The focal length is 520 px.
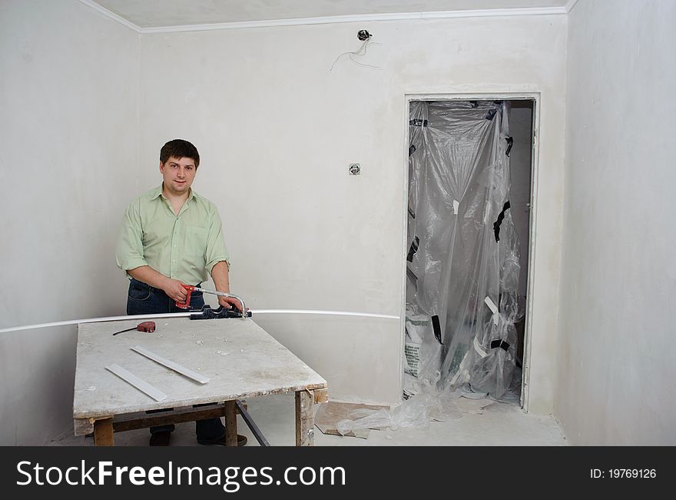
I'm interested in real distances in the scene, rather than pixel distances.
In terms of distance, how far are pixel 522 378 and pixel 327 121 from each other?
191 cm

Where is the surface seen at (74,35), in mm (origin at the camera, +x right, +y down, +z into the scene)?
(-1327, -1083, 2635)

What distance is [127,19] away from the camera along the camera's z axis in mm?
3074

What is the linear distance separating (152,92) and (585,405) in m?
2.95

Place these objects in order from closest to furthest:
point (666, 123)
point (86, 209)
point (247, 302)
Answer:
point (666, 123) → point (86, 209) → point (247, 302)

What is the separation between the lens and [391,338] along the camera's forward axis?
3.16 metres

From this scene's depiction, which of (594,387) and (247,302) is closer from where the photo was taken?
(594,387)

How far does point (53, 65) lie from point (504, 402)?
305 cm

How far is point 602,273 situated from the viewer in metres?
2.18

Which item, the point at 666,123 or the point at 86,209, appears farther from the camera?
the point at 86,209

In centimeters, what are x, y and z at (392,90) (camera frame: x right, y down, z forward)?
(32, -93, 306)

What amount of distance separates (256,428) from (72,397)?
4.06ft

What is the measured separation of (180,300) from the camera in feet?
7.61

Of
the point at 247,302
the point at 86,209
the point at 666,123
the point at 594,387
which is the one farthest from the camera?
the point at 247,302

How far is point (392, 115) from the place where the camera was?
3062 millimetres

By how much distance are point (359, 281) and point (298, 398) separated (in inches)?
63.1

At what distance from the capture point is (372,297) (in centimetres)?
316

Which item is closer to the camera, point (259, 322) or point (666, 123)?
point (666, 123)

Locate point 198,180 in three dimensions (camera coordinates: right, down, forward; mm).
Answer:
(-865, -431, 3240)

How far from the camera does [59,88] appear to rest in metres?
2.53

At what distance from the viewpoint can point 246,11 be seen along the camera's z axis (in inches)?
117

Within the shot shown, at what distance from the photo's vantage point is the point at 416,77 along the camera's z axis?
3.03 metres

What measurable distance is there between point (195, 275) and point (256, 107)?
1.17m
